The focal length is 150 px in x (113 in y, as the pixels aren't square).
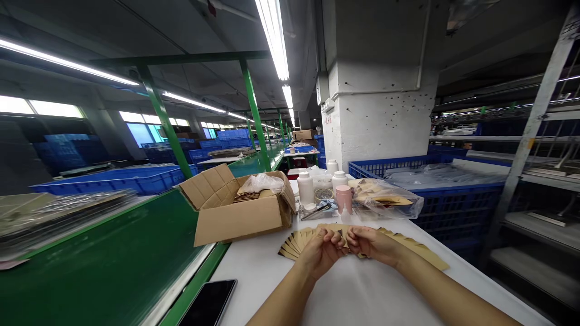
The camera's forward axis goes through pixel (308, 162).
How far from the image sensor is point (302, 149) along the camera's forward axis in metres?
2.578

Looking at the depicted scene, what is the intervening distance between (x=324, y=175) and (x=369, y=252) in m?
0.434

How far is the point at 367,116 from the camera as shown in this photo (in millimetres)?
1095

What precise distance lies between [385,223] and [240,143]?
3.128m

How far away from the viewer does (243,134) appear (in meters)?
2.906

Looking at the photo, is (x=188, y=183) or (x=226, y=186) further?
(x=226, y=186)

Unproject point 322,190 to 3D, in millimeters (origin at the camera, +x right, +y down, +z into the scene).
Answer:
(66, 181, 698)

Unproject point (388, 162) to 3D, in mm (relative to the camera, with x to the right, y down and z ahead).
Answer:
(664, 1, 1209)

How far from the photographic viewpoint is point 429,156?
126.5 cm

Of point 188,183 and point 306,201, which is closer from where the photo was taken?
point 188,183

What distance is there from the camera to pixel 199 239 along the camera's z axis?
35.7 centimetres

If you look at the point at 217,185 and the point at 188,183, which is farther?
the point at 217,185

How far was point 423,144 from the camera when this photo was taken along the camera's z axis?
1209 mm

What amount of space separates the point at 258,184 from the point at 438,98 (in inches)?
110.91

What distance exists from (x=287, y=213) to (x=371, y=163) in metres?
0.942

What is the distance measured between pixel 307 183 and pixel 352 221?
25.4 cm

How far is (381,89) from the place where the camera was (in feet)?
3.353

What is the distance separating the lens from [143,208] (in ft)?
3.077

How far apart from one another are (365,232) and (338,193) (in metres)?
0.236

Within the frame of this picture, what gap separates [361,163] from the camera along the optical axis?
1.186 metres

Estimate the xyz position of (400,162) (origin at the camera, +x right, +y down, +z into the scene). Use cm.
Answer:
(77.5, -0.4, 122.2)
